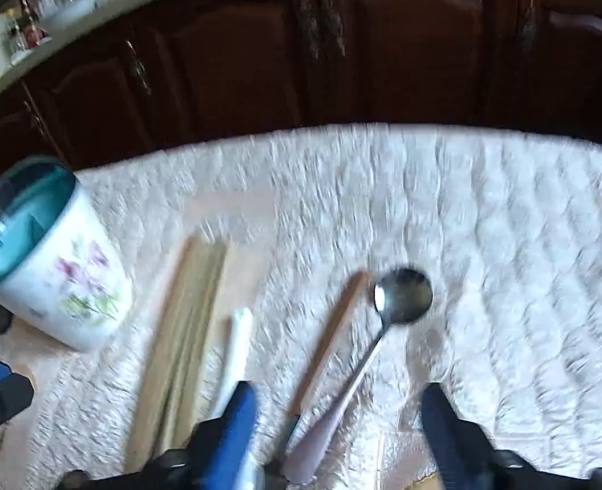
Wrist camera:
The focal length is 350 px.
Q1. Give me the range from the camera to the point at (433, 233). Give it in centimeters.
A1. 25.5 cm

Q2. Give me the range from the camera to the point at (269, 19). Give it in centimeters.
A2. 60.5 cm

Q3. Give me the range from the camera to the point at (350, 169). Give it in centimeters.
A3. 28.7 cm

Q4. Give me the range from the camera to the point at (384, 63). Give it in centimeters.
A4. 64.6 cm

